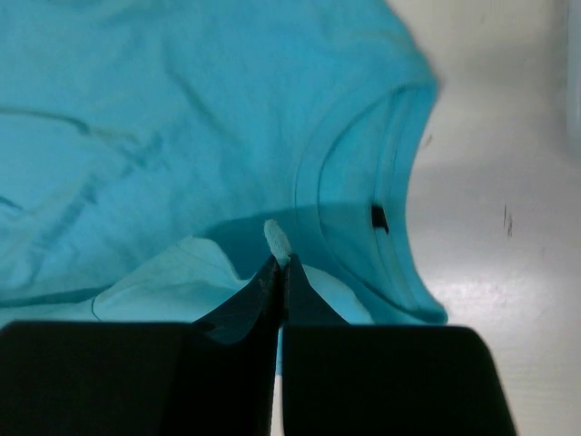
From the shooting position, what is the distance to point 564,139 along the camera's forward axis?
22.2cm

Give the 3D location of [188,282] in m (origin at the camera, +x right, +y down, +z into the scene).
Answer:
(-0.088, 0.054, 0.284)

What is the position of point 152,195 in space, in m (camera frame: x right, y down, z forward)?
(-0.114, -0.015, 0.279)

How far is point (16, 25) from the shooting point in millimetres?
266

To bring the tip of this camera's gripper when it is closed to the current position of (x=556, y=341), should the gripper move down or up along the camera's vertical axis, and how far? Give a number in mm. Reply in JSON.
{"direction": "down", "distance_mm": 71}

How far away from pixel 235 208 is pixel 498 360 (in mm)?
227

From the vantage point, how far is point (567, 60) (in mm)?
211

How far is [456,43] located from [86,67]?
261 millimetres

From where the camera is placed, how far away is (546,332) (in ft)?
0.825

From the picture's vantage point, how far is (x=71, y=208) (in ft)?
0.968

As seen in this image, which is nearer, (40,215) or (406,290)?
(406,290)

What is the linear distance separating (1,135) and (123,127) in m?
0.113

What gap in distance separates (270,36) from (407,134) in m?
0.112

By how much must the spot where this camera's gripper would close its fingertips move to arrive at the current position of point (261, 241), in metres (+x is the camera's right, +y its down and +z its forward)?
(-0.022, 0.001, 0.123)

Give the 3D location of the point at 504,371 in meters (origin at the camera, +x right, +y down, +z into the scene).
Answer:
(0.154, 0.117, 0.264)

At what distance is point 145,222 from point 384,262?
19.0cm

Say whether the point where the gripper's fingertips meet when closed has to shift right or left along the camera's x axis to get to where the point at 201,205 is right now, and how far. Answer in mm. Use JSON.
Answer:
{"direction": "left", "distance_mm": 68}

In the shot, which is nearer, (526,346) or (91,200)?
(526,346)

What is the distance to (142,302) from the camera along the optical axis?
11.28 inches

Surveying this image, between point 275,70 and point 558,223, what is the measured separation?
0.215 metres

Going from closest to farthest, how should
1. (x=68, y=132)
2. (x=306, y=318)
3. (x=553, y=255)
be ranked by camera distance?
(x=306, y=318) < (x=553, y=255) < (x=68, y=132)

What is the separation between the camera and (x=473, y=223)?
9.57 inches

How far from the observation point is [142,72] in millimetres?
258

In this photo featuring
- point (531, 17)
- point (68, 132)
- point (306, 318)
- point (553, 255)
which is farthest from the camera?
point (68, 132)

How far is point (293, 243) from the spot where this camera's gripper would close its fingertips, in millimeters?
118

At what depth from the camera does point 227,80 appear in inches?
9.79
